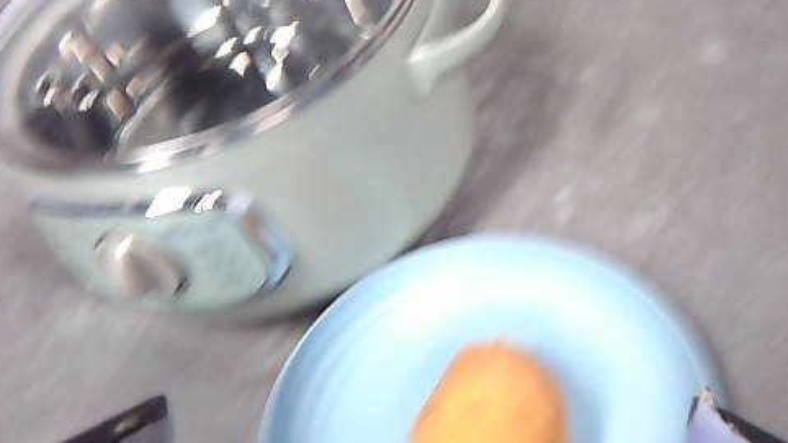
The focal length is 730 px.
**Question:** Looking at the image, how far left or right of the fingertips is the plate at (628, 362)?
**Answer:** 0.091 m right.

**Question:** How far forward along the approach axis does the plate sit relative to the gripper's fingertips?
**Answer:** 0.189 m.

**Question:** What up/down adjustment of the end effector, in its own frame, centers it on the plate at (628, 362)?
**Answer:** 0.090 m down.

